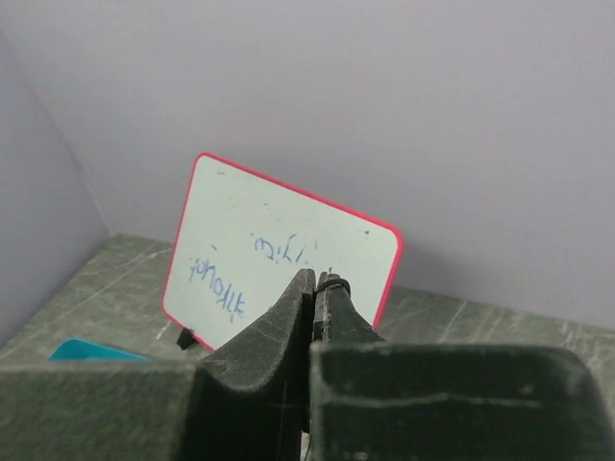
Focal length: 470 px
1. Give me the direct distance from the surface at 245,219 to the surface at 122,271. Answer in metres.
0.402 metres
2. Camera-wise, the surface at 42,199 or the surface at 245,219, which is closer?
the surface at 245,219
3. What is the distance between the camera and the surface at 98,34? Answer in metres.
0.755 metres
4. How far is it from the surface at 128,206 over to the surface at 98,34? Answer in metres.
0.381 metres
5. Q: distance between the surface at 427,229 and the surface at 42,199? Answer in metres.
0.740 metres
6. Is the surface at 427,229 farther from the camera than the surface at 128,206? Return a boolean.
false
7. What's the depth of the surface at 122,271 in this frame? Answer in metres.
0.990 metres
